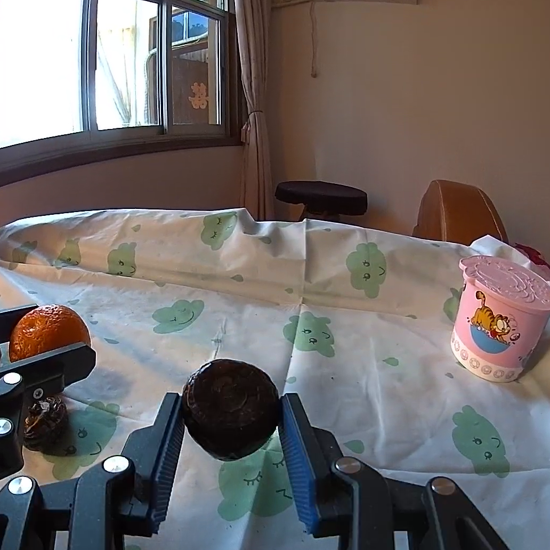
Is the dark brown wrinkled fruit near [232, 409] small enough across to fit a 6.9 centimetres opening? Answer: yep
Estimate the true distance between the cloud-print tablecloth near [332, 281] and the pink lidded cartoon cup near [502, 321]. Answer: 17.7 centimetres
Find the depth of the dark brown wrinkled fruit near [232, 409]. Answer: 11.0 centimetres
